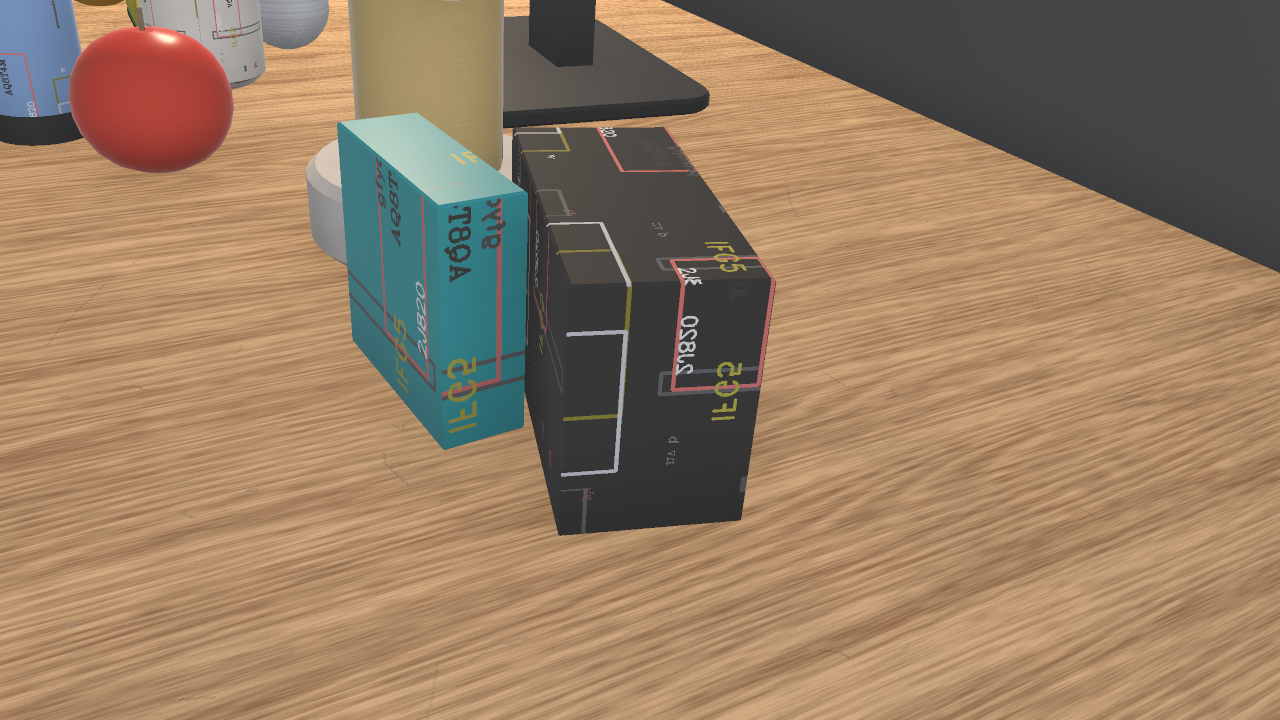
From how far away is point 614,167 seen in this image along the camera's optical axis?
351 millimetres

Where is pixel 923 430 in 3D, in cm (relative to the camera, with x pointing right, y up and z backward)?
(9.9, -2.5, -38.0)

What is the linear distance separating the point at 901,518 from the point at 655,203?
4.83 inches

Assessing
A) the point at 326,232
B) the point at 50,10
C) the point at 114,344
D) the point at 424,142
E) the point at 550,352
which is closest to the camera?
the point at 550,352

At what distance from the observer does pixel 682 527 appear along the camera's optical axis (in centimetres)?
32.5

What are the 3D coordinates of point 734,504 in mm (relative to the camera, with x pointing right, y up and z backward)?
(28, -43, -325)

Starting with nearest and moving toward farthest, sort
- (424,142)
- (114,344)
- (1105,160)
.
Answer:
(424,142)
(114,344)
(1105,160)

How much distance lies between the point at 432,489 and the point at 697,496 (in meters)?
0.081

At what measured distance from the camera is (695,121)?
662 mm

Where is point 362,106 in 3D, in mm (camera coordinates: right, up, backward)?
(-113, 103, -444)

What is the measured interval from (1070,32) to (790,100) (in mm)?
181

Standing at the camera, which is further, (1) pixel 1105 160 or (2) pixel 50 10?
(1) pixel 1105 160

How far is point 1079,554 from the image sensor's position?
0.327 metres

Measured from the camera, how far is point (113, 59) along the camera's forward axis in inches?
19.30

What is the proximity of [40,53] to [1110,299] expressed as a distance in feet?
1.707

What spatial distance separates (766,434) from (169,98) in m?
0.320

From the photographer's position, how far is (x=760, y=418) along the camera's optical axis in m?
0.379

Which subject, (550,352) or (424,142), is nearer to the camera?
(550,352)

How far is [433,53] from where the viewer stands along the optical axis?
0.424m

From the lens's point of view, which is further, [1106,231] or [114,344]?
[1106,231]

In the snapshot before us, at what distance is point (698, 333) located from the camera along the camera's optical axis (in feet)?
0.955

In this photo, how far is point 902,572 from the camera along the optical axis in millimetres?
314

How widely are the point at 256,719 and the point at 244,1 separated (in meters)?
0.500
